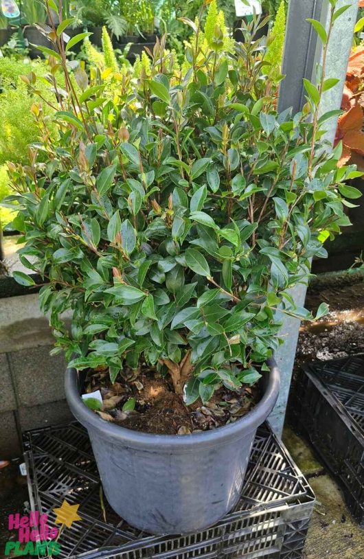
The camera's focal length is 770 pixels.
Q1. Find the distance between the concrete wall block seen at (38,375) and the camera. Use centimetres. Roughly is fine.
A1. Looks like 190 cm.

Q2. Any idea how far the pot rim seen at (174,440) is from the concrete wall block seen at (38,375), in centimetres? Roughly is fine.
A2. About 56 cm apart.

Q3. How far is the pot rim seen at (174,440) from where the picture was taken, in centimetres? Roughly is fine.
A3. The depth is 145 cm.

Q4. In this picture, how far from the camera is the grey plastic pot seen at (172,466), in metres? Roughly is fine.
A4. It's about 1.49 m away.

